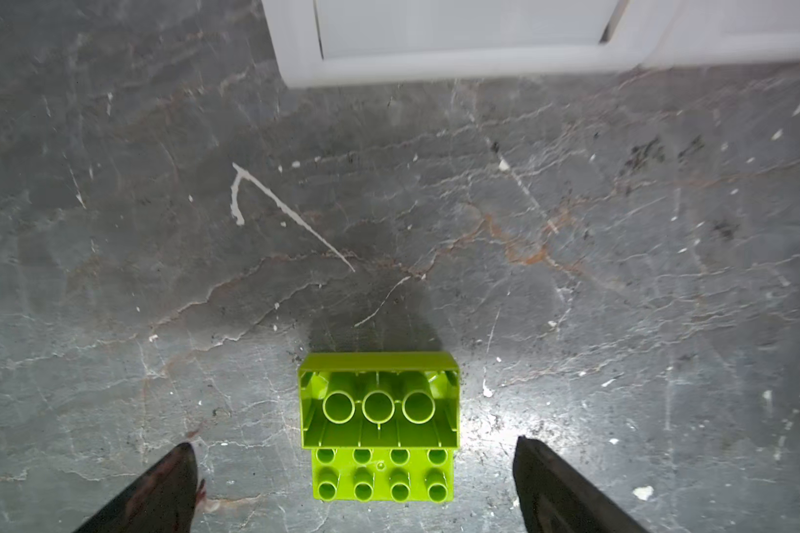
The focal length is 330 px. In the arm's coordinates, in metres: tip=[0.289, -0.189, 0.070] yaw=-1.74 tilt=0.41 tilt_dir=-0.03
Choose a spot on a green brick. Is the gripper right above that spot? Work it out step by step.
Green brick: at (381, 417)
Going straight down, the gripper lands at: (361, 409)
Offset right in the picture ≈ 0.008 m
Offset up in the picture ≈ -0.003 m
Picture right, in the arm's axes = (cos(yaw), sin(yaw)) = (cos(-1.74), sin(-1.74)) = (-0.168, -0.986)
Picture up, in the arm's axes = (-sin(yaw), cos(yaw)) = (0.986, -0.168)
Move = offset right × picture right + offset up × picture up = 0.008 × (-0.168, -0.986) + (-0.003) × (0.986, -0.168) = (-0.004, -0.007) m
New position = tip + move = (0.289, -0.189) + (-0.004, -0.007) = (0.285, -0.196) m
Distance to move = √((-0.004)² + (-0.007)²) = 0.008 m
Lined up (within 0.02 m)? 0.008 < 0.02, so yes
